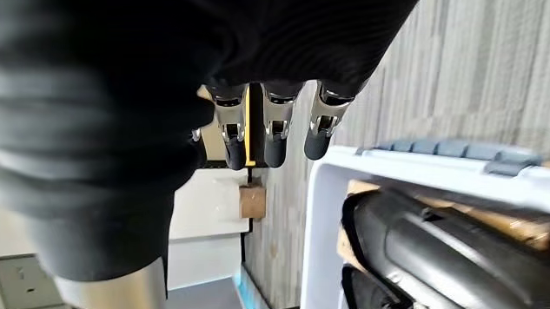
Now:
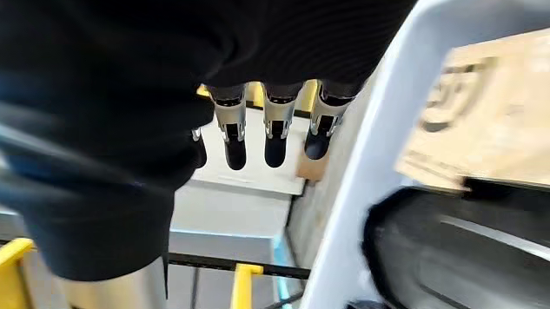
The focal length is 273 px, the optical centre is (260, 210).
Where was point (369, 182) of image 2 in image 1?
[326, 253]
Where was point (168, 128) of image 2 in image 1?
on the gripper
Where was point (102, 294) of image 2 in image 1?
on the gripper
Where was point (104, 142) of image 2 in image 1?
on the gripper
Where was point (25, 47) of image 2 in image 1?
on the gripper
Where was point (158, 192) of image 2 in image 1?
on the gripper
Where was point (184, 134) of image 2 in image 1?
on the gripper
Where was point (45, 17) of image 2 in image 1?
on the gripper
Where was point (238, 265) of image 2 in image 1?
out of view
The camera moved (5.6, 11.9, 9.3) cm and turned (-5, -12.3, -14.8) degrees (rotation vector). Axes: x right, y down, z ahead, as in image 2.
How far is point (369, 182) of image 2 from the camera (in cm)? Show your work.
Same point in image 1: (326, 253)
Lens distortion: small
With the camera's turn undone = (326, 253) rotated by (5, 12.3, 14.8) degrees = (379, 255)
Shift in y = 255 - 182 = 73 px
Pixels from centre = 255 - 210 = 45 px
Depth = (focal length * move down - pixels from centre * move ahead) / shift = (273 * 11.9 - 45 * 9.3) / 73 = (3248.7 - 418.5) / 73 = 2830.2 / 73 = 38.8 cm
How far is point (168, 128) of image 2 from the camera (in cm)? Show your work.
Same point in image 1: it moves with the camera, so can't triangulate
Depth ~ 5.7 cm
